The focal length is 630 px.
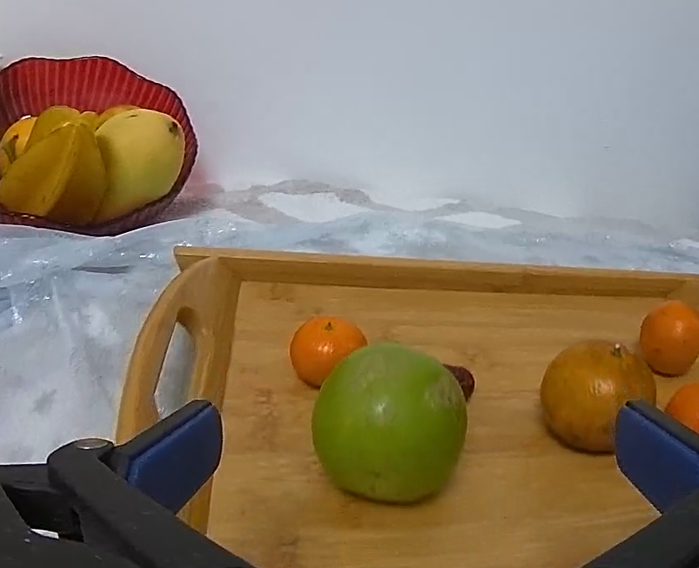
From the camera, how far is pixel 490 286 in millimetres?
403

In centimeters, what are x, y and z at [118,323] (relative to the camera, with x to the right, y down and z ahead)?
(-13.2, 2.3, 34.1)

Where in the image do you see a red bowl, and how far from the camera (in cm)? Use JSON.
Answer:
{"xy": [79, 86], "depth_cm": 54.4}

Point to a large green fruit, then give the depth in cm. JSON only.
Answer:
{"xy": [390, 434], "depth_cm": 21.1}

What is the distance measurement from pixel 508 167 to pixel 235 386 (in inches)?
19.60

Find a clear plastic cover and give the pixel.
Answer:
(7,296)

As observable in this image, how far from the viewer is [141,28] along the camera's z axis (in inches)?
23.18

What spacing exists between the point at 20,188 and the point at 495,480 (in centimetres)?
37.8

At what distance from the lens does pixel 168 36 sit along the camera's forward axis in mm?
596

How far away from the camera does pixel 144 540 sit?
72mm

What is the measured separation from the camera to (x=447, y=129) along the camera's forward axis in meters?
0.667

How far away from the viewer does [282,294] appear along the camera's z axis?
0.379m

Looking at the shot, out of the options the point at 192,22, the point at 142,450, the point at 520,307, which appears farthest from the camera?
the point at 192,22

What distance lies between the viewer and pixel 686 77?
0.653 meters

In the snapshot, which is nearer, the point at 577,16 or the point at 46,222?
the point at 46,222

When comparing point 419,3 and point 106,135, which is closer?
point 106,135

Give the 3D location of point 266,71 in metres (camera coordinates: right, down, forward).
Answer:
(-0.090, -0.220, 0.624)

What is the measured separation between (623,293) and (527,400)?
6.38 inches

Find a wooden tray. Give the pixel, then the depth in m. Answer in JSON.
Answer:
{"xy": [510, 279], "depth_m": 0.403}

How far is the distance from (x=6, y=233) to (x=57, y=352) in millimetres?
108

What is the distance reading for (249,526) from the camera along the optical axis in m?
0.219
